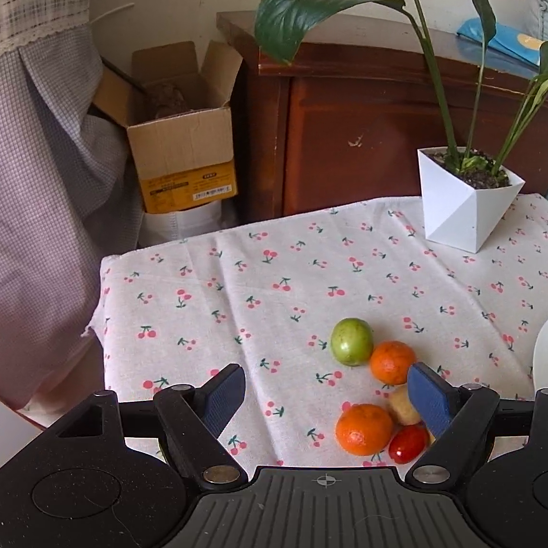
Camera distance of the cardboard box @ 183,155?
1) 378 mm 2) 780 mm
1
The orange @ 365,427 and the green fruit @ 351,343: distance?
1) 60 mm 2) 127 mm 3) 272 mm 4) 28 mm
1
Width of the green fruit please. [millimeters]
28 mm
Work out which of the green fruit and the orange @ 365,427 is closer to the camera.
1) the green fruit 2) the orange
2
